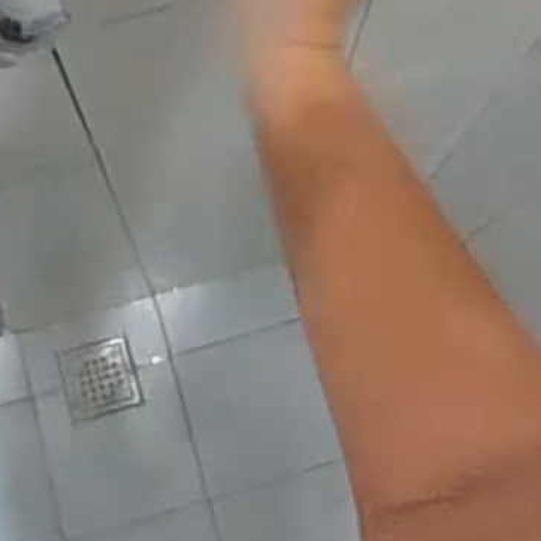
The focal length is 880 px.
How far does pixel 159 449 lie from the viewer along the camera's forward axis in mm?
1257

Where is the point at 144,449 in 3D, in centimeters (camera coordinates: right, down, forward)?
(-17.8, 25.1, 125.5)

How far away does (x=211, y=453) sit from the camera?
125.8cm

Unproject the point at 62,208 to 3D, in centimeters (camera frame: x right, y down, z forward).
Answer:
(-30.7, -9.1, 128.4)

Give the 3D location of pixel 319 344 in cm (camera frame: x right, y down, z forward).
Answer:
(2.1, 3.1, 38.1)

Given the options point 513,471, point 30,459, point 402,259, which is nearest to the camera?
point 513,471

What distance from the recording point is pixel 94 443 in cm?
124.8

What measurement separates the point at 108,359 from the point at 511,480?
3.229ft

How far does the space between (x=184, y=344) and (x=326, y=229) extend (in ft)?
3.025

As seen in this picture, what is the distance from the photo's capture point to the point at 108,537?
1.226 meters

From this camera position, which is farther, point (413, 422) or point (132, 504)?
point (132, 504)

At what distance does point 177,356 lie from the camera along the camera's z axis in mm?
1274

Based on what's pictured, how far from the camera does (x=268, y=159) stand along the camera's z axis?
38.3 cm

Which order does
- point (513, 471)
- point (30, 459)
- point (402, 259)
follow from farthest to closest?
1. point (30, 459)
2. point (402, 259)
3. point (513, 471)

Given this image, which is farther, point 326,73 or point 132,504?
point 132,504

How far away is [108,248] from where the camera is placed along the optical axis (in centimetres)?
131.3

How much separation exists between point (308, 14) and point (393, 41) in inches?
14.53

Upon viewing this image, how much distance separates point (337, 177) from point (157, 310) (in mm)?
931

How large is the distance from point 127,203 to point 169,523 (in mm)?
452

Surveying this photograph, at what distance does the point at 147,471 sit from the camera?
125.1cm

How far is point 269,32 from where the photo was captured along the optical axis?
1.226 feet
